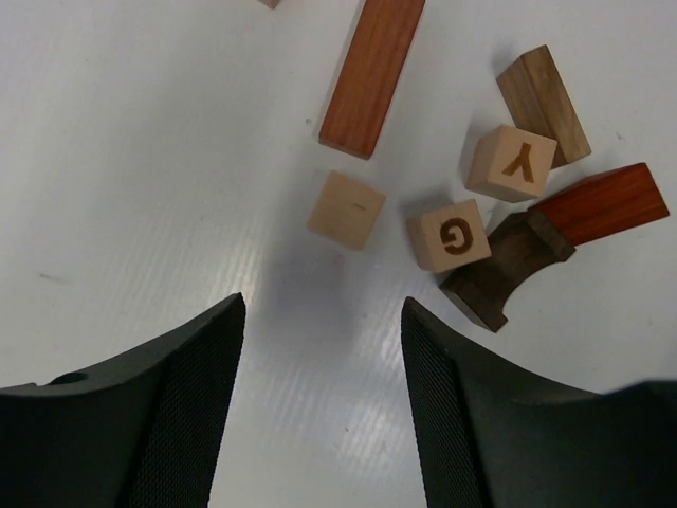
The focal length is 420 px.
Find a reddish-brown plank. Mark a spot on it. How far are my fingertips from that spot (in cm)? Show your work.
Where the fingertips would meet: at (320, 305), depth ≈ 14.9 cm
Reddish-brown plank: at (615, 201), depth ≈ 20.7 cm
Forward = object depth - fingertip depth = 20.7 - 14.9 = 5.8 cm
Right of the fingertips ≈ 14.6 cm
Down from the fingertips ≈ -4.5 cm
Straight-line distance = sqrt(forward^2 + right^2 + down^2) = sqrt(5.8^2 + 14.6^2 + (-4.5)^2) = 16.3 cm
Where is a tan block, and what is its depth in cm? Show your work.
Location: (349, 206)
Edge pixels: (334, 239), (359, 182)
Size in pixels = sqrt((359 - 334)^2 + (239 - 182)^2) = 62 px
Physical size ≈ 3.0 cm
Depth = focal length * physical size / size in pixels = 420 * 3.0 / 62 = 20.3 cm
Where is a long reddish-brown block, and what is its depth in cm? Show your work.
Location: (388, 21)
Edge pixels: (345, 62), (397, 80)
Size in pixels = sqrt((397 - 345)^2 + (80 - 62)^2) = 55 px
Physical size ≈ 2.8 cm
Depth = focal length * physical size / size in pixels = 420 * 2.8 / 55 = 21.4 cm
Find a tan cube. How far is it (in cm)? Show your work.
Location: (513, 158)
Edge pixels: (475, 155), (548, 174)
Size in pixels = sqrt((548 - 475)^2 + (174 - 155)^2) = 75 px
Physical size ≈ 3.8 cm
Depth = focal length * physical size / size in pixels = 420 * 3.8 / 75 = 21.3 cm
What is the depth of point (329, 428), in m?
0.23
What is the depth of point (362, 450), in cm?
23.1
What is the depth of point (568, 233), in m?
0.22
